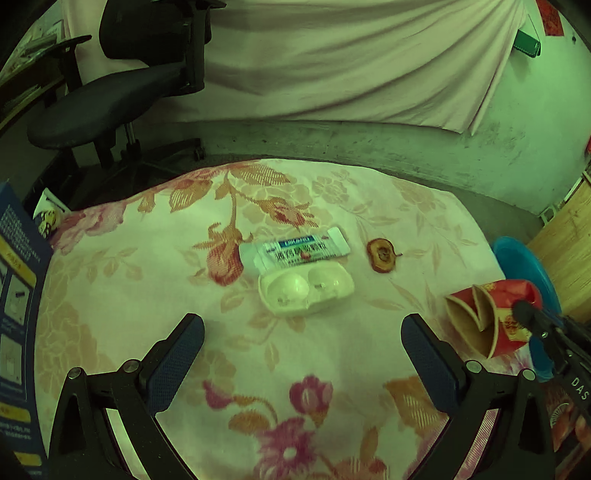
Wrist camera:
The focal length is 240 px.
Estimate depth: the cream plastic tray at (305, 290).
5.1 in.
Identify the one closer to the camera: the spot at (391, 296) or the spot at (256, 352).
The spot at (256, 352).
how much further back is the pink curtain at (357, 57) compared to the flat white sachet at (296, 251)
19.2 in.
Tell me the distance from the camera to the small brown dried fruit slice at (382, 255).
6.9 in.
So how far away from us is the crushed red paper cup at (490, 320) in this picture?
4.4 in.
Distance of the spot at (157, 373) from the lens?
2.4 in.
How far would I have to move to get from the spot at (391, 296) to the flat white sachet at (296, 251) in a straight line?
3.0 in.
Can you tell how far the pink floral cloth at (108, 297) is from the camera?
4.0 in.
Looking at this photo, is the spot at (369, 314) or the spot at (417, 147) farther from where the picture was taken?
The spot at (417, 147).
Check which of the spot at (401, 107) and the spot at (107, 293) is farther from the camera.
The spot at (401, 107).
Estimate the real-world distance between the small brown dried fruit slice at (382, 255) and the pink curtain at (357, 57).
33.3 in.
